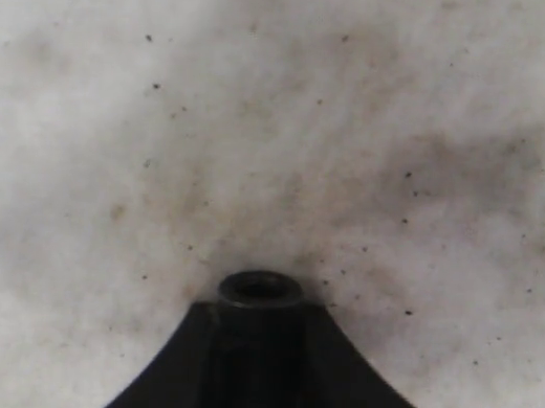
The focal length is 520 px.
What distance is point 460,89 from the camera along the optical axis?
107 millimetres

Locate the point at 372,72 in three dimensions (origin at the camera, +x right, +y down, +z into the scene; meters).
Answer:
(0.020, -0.027, 0.106)

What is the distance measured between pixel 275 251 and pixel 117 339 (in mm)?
43

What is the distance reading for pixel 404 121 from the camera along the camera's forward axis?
4.29 inches

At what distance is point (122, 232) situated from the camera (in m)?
0.12

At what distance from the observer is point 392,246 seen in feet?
0.38

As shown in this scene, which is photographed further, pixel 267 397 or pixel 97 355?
pixel 97 355

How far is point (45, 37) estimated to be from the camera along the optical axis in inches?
4.04

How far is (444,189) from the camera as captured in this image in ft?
0.37

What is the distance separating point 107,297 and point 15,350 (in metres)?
0.03

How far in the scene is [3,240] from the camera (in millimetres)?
115

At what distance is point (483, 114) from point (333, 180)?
3.3 cm

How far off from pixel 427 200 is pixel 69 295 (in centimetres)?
8.4

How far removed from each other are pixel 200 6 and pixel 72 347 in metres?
0.08

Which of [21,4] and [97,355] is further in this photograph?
[97,355]

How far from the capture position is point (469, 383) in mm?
128

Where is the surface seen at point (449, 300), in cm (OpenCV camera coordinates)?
(4.0, 2.2, 12.1)

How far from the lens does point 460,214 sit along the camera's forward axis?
115mm

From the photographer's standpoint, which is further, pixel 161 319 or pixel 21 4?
pixel 161 319

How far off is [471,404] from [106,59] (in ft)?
0.38

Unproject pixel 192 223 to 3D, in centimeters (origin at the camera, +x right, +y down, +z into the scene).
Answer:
(-1.8, 0.4, 11.5)
